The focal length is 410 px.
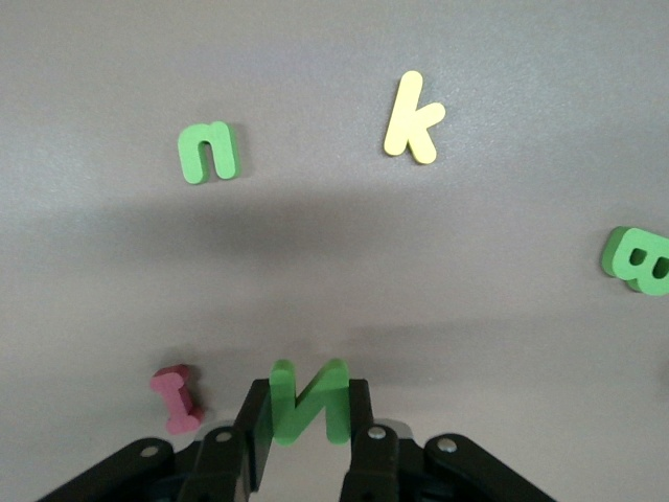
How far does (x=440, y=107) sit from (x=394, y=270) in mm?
72

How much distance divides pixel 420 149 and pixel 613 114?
0.082 metres

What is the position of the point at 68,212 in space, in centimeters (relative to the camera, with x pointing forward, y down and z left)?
(18.5, -1.8, 12.4)

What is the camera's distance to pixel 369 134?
6.80 inches

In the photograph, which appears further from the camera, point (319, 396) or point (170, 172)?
point (170, 172)

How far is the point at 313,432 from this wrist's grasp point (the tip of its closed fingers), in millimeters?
49

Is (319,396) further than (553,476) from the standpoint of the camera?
No

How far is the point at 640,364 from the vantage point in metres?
0.188

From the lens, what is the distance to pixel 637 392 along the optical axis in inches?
7.50

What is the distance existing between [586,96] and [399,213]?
90 millimetres

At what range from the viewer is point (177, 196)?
0.596 feet

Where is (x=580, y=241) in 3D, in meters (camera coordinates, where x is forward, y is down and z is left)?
(0.178, -0.005, -0.108)

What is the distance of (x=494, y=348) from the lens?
18.9 cm

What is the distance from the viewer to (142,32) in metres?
0.168

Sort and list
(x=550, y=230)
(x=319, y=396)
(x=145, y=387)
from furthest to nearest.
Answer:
(x=145, y=387)
(x=550, y=230)
(x=319, y=396)

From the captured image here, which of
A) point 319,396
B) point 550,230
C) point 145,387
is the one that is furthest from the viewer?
point 145,387

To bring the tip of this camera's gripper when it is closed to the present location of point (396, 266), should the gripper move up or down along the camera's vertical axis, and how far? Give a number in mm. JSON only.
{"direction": "up", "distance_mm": 54}

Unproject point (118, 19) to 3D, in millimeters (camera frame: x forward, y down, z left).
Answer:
(168, -98, 91)

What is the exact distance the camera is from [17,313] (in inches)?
7.73

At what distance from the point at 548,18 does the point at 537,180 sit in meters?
0.064

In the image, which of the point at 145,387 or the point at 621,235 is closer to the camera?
the point at 621,235

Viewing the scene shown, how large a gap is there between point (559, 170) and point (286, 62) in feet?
0.409

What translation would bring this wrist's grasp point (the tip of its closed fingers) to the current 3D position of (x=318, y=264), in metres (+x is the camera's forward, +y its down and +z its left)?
(0.021, -0.055, -0.003)

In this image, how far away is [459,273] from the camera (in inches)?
7.21

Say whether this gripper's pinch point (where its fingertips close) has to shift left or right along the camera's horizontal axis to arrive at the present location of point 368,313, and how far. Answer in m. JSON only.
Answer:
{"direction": "right", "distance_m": 0.026}

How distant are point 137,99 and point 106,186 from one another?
0.041m

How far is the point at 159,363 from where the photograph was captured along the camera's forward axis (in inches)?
7.81
